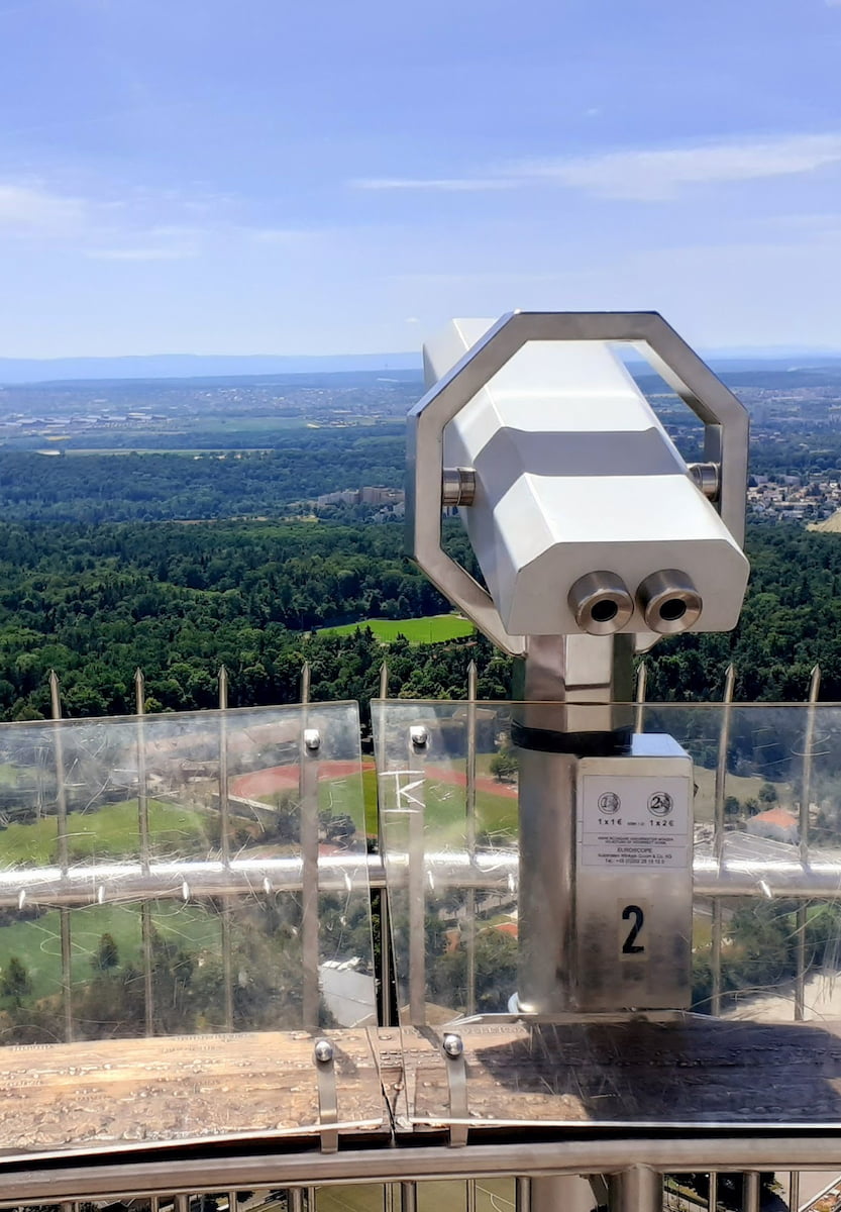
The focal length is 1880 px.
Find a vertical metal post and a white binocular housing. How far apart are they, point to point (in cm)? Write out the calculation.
Vertical metal post: pixel (61, 854), depth ≈ 230.7 cm
White binocular housing: pixel (587, 480), depth ≈ 214.1 cm
Offset across the image ≈ 77.4 cm
Depth offset = 230.7 - 214.1 = 16.6 cm
Total distance = √(offset across the image² + depth offset²) = √(77.4² + 16.6²) = 79.2 cm
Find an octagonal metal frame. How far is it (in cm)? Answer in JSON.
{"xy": [494, 360], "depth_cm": 222.0}
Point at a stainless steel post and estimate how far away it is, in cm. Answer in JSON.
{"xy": [569, 726], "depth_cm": 221.2}
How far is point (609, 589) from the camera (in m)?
2.011
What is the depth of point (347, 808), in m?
2.240
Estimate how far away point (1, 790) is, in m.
2.336
